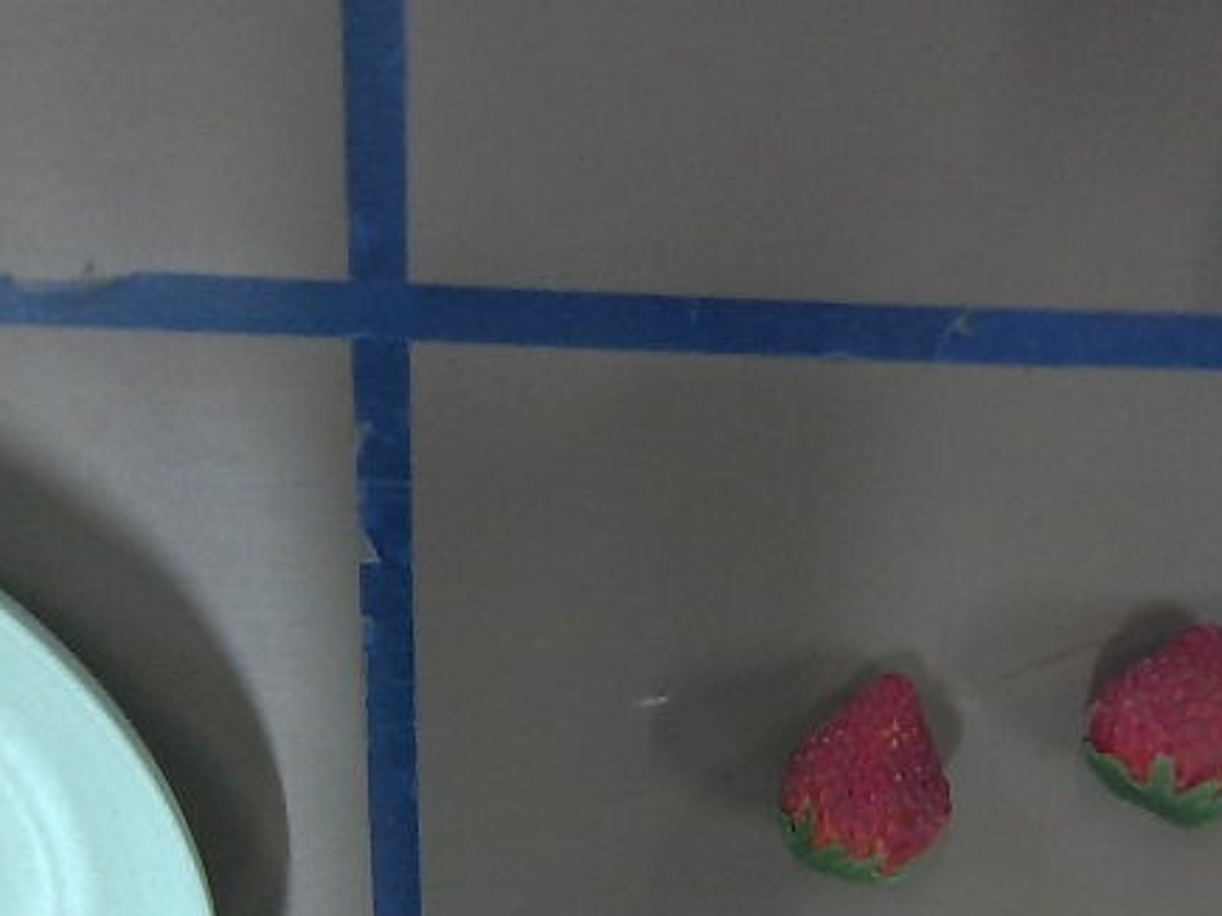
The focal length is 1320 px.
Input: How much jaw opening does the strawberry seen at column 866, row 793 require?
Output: About 3.3 cm.
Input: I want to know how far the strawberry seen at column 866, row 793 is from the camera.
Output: About 23.5 cm.
